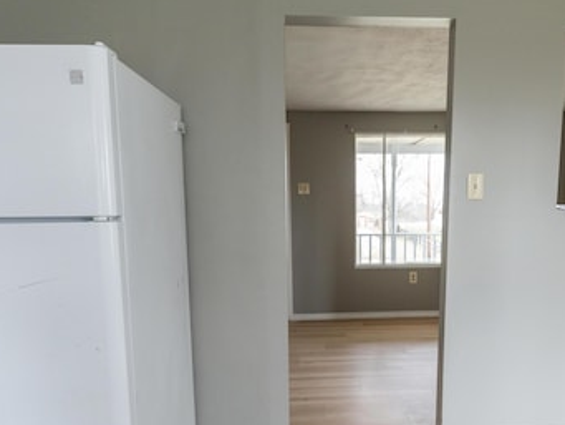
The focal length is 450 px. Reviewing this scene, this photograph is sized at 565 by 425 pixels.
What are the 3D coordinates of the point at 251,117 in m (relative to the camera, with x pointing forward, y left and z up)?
(2.13, 0.13, 0.42)

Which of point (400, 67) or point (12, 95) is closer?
point (12, 95)

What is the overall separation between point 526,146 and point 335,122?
10.1ft

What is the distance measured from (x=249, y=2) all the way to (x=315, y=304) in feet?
11.7

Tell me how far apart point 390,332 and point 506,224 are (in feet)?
8.44

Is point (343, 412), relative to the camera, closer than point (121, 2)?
No

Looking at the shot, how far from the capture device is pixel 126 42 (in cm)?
216

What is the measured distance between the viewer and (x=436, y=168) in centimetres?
513

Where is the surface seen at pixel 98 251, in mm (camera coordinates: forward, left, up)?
(1388, 532, -124)

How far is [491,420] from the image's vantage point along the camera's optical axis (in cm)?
207

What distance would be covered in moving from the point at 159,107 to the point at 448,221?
1360 mm

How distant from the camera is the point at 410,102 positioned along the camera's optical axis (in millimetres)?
4486

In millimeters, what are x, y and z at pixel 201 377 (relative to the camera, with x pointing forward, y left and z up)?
(2130, 381, -802)

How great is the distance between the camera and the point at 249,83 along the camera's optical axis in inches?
83.8

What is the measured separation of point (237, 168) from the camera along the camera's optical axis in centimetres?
213

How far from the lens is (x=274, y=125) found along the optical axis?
2.12 meters

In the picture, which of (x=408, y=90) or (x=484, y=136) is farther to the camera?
(x=408, y=90)

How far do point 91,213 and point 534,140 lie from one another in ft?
6.28

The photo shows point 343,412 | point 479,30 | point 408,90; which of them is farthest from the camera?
point 408,90

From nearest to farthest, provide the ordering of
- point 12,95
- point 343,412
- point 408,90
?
point 12,95
point 343,412
point 408,90

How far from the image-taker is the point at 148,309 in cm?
159

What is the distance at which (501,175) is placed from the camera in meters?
2.07

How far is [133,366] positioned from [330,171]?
3.84 meters
